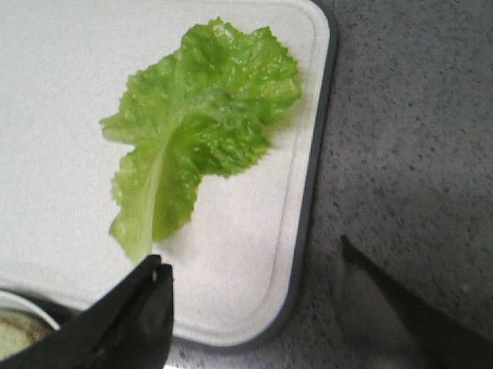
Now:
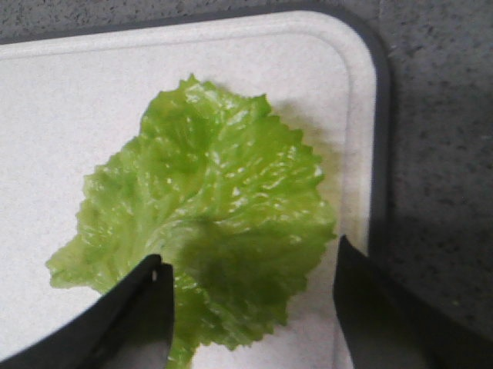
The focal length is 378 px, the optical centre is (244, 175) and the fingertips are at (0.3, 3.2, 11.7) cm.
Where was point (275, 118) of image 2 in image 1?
[273, 37]
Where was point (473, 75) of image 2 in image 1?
[380, 42]
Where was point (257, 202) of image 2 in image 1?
[256, 85]
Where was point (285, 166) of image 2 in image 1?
[275, 66]
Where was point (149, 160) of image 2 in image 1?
[186, 61]
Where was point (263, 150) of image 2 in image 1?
[263, 56]
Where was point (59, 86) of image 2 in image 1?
[111, 18]
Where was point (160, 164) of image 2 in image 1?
[193, 65]
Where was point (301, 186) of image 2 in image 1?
[284, 76]
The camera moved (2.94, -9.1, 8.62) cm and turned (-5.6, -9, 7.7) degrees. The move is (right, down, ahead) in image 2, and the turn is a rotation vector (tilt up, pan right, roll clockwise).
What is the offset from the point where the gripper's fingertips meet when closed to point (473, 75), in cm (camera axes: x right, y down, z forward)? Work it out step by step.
Same point in image 1: (380, 42)
Lens distortion: small
Without the rotation = (380, 42) rotated by (5.6, 9, -7.7) degrees = (435, -36)
Disparity in y = -36 - 75 = -111 px
Pixels from centre = -36 - 175 = -211 px
Depth = (focal length * move down - pixels from centre * move ahead) / disparity = (378 * (-9.1) - (-211) * 8.62) / (-111) = (-3439.8 - (-1818.82)) / (-111) = -1620.98 / (-111) = 14.6 cm
Right of the camera ~ 8.7 cm
Down from the camera ~ -3.8 cm
From the fingertips = (right, down, depth) - fingertips = (8.7, -3.8, 14.6) - (0.3, 3.2, 11.7) = (8.4, -7.0, 2.9) cm
Is that point where the fingertips would close? no
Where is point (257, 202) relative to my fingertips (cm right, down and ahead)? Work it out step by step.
Same point in image 1: (256, 85)
Lens distortion: small
Without the rotation = (256, 85) rotated by (5.6, 9, -7.7) degrees = (302, 38)
Disparity in y = 38 - 202 = -164 px
Pixels from centre = 38 - 175 = -137 px
Depth = (focal length * move down - pixels from centre * move ahead) / disparity = (378 * (-9.1) - (-137) * 8.62) / (-164) = (-3439.8 - (-1180.94)) / (-164) = -2258.86 / (-164) = 13.8 cm
Right of the camera = (x - centre x) * depth / focal length = (257 - 244) * 13.8 / 378 = 0.5 cm
Down from the camera = (y - centre y) * depth / focal length = (202 - 175) * 13.8 / 378 = 1.0 cm
From the fingertips = (right, down, depth) - fingertips = (0.5, 1.0, 13.8) - (0.3, 3.2, 11.7) = (0.2, -2.2, 2.1) cm
Is that point where the fingertips would close? no
